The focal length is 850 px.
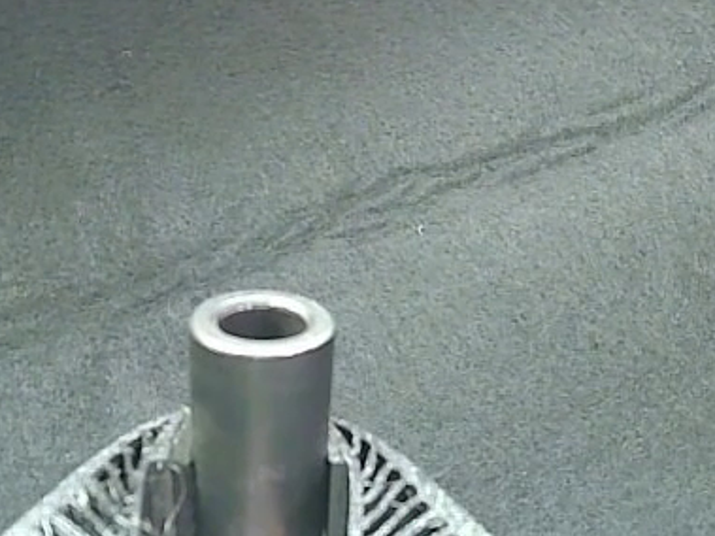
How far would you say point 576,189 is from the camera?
255 mm

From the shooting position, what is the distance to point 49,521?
3.81 inches

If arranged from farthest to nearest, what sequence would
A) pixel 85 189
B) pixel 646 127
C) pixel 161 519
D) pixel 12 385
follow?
pixel 646 127 > pixel 85 189 > pixel 12 385 > pixel 161 519

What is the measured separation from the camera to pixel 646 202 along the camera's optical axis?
0.26m

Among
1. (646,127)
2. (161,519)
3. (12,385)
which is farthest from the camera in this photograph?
(646,127)

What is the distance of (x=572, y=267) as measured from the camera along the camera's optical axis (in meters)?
0.24

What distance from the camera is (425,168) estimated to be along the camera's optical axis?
9.95 inches

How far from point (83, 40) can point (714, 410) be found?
21.1 centimetres

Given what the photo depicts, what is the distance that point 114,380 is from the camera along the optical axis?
201mm

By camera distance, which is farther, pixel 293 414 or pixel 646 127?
pixel 646 127

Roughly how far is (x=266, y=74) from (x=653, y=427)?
15.2 centimetres

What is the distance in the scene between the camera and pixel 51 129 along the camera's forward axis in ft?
0.80

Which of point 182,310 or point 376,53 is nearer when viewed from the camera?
point 182,310

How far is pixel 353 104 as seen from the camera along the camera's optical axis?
0.869 ft

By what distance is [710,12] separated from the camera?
1.020ft

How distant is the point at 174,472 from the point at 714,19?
0.885 ft

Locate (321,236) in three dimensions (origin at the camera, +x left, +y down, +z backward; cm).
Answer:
(1.0, -0.9, -23.3)

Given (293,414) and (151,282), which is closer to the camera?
(293,414)

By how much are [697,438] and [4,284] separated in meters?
0.18

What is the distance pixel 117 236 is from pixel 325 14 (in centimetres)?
11.2

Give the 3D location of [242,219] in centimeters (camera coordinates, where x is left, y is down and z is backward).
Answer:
(3.2, -1.3, -23.4)

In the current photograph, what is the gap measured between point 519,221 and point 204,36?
0.12 metres

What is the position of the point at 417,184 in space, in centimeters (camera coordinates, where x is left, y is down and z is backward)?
(-1.7, -2.4, -24.9)
